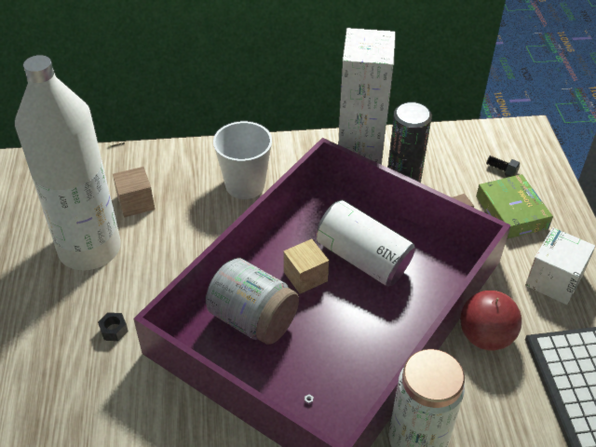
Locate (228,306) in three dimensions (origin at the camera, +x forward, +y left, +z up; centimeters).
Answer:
(96.9, 8.5, -10.2)

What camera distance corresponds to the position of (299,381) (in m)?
0.967

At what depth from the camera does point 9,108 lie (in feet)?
5.133

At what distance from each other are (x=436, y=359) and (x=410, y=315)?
0.688 feet

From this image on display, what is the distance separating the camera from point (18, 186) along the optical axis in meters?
1.196

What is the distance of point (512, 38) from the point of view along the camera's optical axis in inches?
121.26

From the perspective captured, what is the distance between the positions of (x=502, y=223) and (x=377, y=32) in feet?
1.044

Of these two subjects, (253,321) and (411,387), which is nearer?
(411,387)

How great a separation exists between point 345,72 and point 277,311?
1.140 ft

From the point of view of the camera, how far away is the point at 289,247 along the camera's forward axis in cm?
111.4

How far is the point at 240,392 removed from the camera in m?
0.887

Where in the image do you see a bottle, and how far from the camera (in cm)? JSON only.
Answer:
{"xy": [66, 169], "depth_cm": 95.1}

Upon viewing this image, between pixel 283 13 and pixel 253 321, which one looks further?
pixel 283 13

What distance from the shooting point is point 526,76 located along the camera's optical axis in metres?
2.915

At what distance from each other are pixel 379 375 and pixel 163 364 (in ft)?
0.870

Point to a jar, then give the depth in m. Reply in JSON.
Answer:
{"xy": [251, 301], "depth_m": 0.957}

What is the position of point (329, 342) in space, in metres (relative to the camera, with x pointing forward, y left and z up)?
(1.006, -0.040, -0.150)

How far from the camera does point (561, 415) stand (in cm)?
92.6

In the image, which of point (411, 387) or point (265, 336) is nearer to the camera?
point (411, 387)
